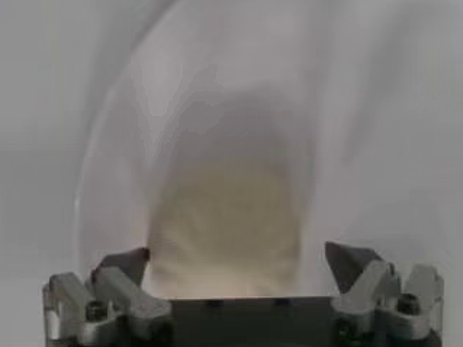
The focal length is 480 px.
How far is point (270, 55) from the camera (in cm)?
25.6
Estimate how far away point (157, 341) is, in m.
0.148
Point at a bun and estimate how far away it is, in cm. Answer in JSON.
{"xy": [227, 227], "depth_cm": 27.1}
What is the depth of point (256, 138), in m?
0.260
